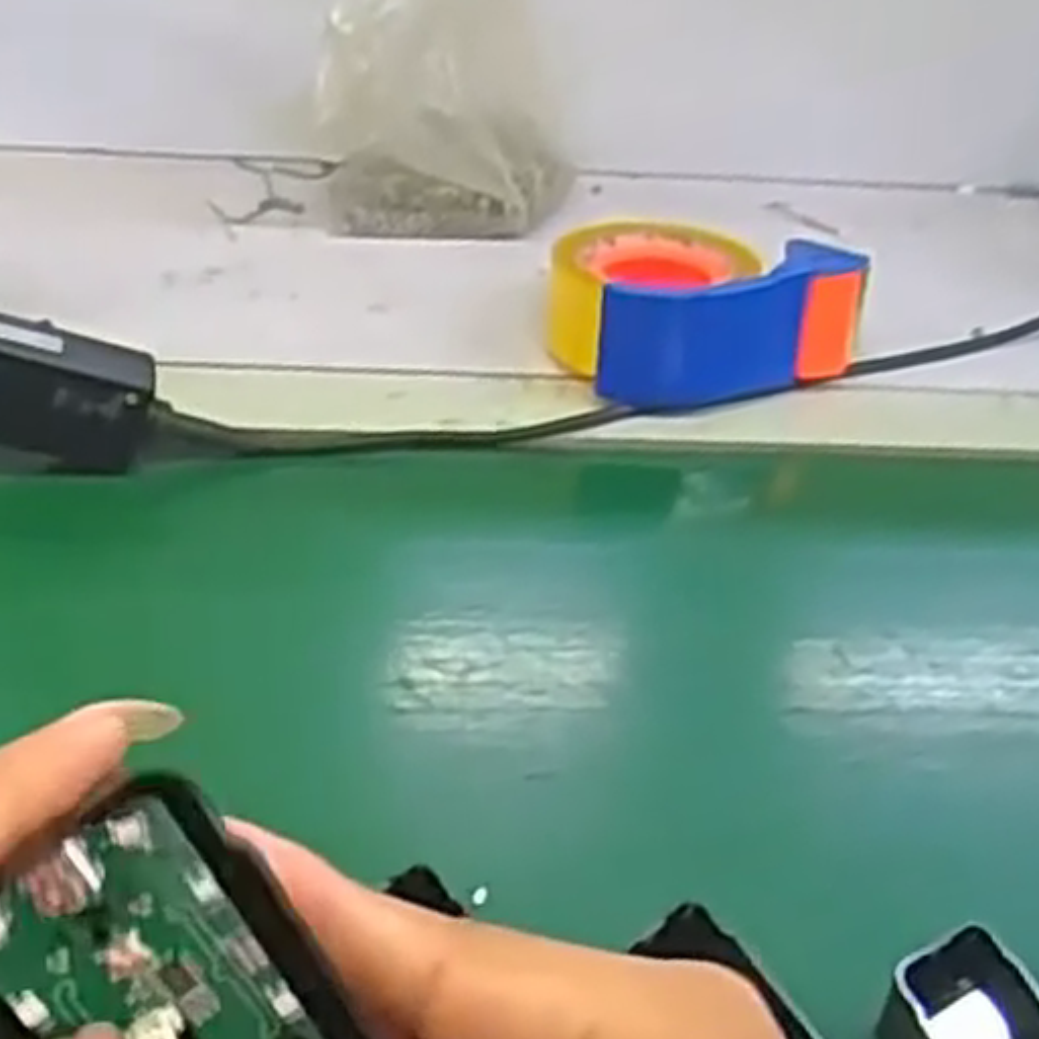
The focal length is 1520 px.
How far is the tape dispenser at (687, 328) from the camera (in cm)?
78.5
